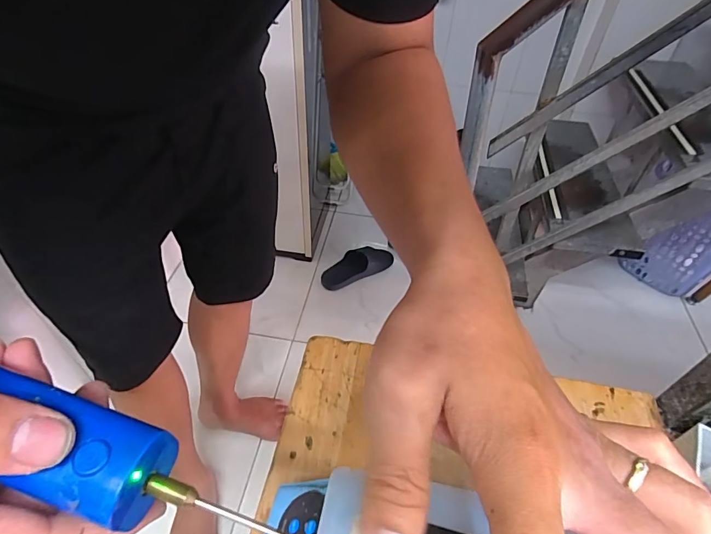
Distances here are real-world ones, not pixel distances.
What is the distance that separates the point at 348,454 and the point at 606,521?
20.3 cm

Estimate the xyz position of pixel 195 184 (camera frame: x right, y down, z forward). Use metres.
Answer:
(-0.201, -0.104, 0.533)

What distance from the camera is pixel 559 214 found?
1001 millimetres

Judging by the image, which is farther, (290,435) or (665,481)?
(290,435)

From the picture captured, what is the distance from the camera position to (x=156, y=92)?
1.525 ft

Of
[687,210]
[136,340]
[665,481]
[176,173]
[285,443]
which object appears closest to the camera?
[665,481]

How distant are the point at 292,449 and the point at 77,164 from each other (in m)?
0.37

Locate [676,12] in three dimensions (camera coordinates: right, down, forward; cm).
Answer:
(80.3, -63.7, 106.3)

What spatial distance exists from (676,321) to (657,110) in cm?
71.8

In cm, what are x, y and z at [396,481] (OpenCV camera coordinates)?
(1.4, 7.6, 15.1)

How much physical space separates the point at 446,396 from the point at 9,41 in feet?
1.51

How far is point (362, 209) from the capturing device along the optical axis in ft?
5.23

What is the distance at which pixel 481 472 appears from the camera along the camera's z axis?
0.464ft

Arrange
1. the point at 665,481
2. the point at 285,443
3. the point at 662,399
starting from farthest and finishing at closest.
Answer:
1. the point at 662,399
2. the point at 285,443
3. the point at 665,481

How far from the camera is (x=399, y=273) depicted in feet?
4.64

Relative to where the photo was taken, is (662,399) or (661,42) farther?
(661,42)

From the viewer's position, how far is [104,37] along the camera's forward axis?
16.46 inches

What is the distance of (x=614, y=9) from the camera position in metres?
1.12

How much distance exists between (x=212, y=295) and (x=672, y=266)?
1.33m

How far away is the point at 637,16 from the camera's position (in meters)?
1.10

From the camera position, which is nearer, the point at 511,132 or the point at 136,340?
the point at 136,340

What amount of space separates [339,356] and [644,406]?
254 millimetres

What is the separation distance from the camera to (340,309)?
1.31 metres
